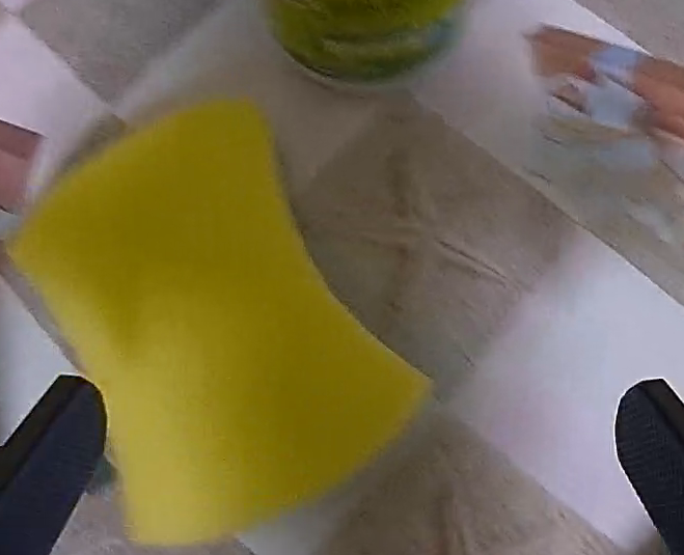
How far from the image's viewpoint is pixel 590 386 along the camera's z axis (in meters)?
0.156

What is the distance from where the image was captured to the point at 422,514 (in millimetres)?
154

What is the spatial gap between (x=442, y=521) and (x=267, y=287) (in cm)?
7.4

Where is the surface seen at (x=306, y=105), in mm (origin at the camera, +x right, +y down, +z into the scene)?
(-10, -50, 181)

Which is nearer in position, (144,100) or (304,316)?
(304,316)

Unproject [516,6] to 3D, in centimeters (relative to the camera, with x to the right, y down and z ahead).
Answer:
(5.5, -8.4, 18.3)

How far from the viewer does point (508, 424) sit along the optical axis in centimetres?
15.7

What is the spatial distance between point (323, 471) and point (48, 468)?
0.251 feet

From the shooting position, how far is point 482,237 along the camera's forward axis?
0.168 metres

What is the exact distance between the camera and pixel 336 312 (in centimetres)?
16.1

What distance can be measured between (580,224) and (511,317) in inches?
1.29

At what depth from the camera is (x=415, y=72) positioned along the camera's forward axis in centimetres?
16.6

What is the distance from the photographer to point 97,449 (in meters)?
0.106

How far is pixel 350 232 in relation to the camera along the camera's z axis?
17.2 centimetres

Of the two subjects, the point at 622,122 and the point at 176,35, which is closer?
the point at 622,122

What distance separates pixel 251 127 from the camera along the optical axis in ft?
0.575

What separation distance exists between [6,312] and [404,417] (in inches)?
4.75

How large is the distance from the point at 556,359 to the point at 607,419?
0.022 metres

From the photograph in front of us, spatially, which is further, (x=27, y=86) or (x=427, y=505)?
(x=27, y=86)

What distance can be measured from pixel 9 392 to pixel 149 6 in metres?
0.133

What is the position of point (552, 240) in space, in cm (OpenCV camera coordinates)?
(5.7, -0.9, 16.6)
